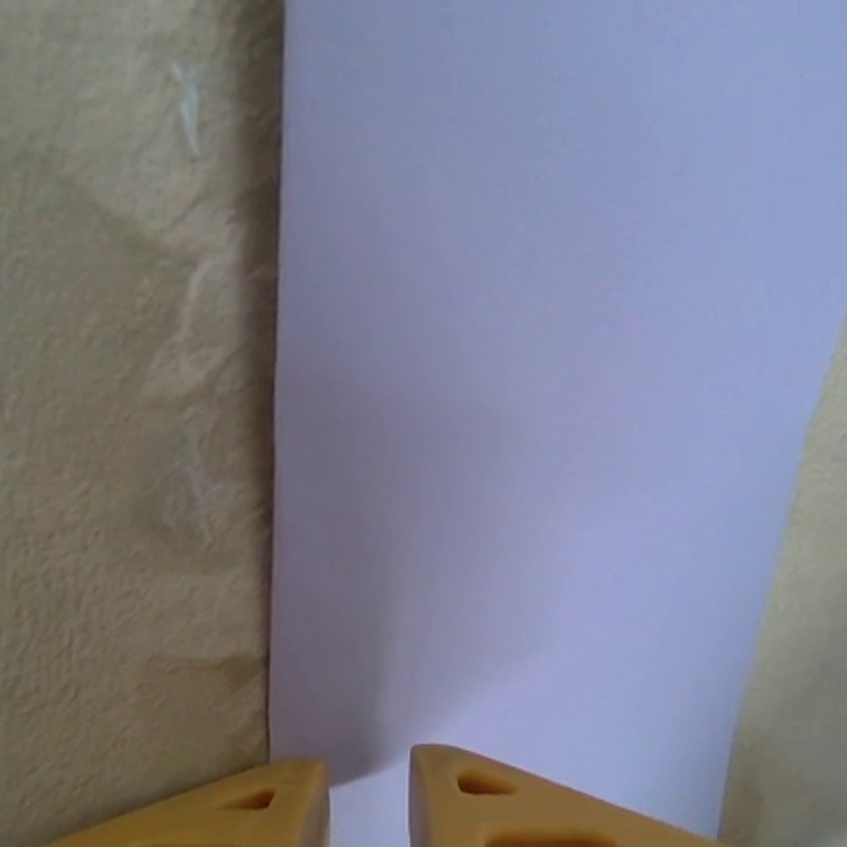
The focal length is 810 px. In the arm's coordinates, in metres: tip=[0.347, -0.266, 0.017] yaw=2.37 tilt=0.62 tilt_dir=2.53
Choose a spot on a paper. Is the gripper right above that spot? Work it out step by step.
Paper: pixel (565, 413)
Where the gripper would land: (348, 774)
Gap right in the image ≈ 0.030 m
Gap up in the image ≈ 0.039 m
Image right, in the arm's axes = (cos(yaw), sin(yaw)) = (cos(2.37), sin(2.37)) = (-0.717, 0.697)
Image up, in the arm's axes = (-sin(yaw), cos(yaw)) = (-0.697, -0.717)
Move = gap right * image right + gap up * image up = 0.030 * (-0.717, 0.697) + 0.039 * (-0.697, -0.717) = (-0.049, -0.007) m
New position = tip + move = (0.347, -0.266) + (-0.049, -0.007) = (0.298, -0.273) m
Distance to move = sqrt((-0.049)^2 + (-0.007)^2) = 0.049 m
Lined up (within 0.02 m)? 0.049 >= 0.02, so no
